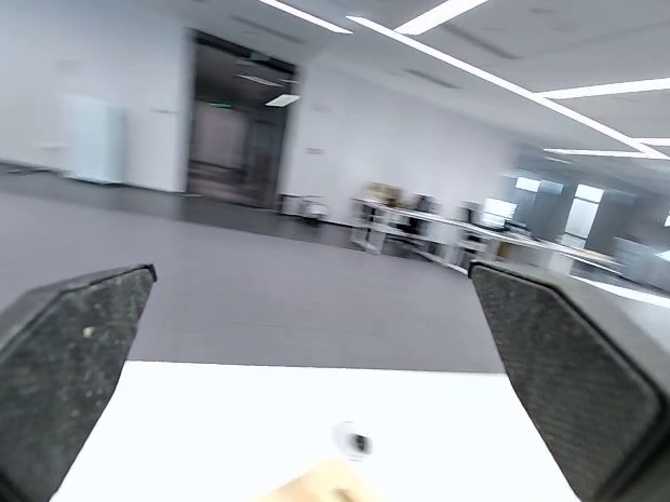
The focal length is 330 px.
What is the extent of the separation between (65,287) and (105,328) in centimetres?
1.3

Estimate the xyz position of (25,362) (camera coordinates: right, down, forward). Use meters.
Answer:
(-0.051, 0.018, 0.052)

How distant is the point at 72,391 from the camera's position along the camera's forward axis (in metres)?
0.064

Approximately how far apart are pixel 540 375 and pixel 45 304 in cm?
9.7

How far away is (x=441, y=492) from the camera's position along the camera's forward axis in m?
0.366

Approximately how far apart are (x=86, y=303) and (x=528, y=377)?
0.096 m

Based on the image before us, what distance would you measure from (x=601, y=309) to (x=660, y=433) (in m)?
0.022

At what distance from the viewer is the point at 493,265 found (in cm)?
8.8

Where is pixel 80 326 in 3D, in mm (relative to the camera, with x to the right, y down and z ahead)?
(-52, 16, 67)

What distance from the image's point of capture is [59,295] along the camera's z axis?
0.210 ft

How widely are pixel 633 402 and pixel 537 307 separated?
2.4 cm

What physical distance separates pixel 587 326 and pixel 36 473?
10.1cm

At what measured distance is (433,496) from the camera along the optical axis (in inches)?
14.15

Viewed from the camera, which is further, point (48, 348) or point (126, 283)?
point (126, 283)

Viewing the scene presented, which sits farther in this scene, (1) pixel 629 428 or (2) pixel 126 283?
(2) pixel 126 283

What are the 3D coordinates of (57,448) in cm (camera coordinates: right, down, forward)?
(-5.3, 3.8, 6.0)

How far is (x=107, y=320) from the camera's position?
2.98 inches

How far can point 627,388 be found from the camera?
0.159 ft

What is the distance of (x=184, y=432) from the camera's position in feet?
1.148

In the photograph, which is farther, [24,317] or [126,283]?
[126,283]

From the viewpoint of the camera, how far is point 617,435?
49 mm
